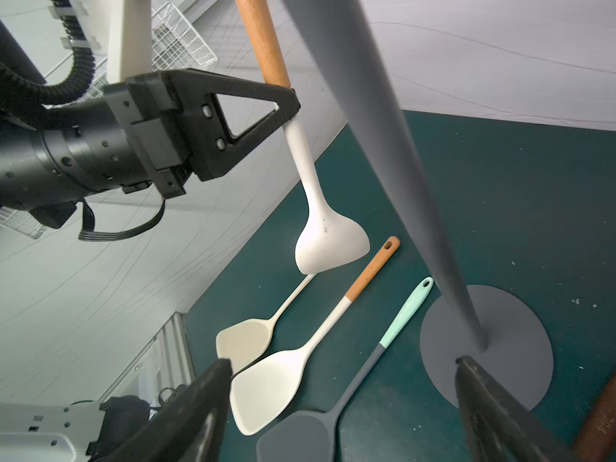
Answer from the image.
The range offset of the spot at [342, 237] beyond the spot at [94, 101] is 0.086m.
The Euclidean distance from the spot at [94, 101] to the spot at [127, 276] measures 0.570m.
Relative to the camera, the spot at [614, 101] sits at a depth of 0.312m.
